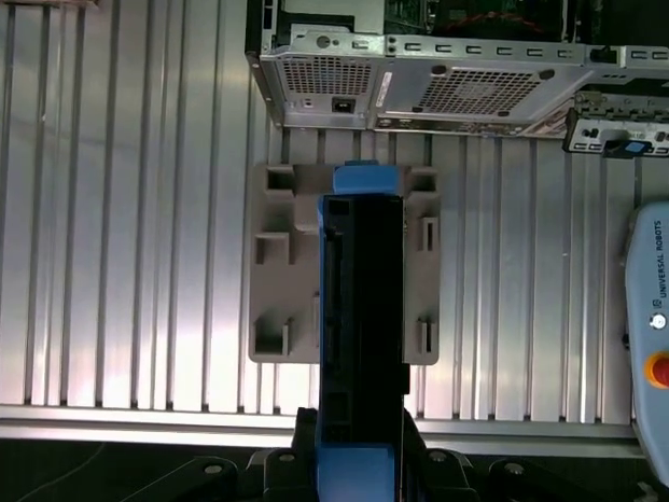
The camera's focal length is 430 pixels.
Tell me if the grey holder at <273, 264> is beyond 12 inches from the camera. Return a boolean.
Answer:
True
Tell me if the slatted desk at <117, 209> is beyond 39 inches from the camera. Return a boolean.
Answer:
False
Tell me if the point at <206, 268> is beyond 40 inches from the camera. Return a boolean.
Answer:
False
Tell me if the point at <370, 97> is beyond 7.6 inches from the camera. Return a boolean.
Answer:
True
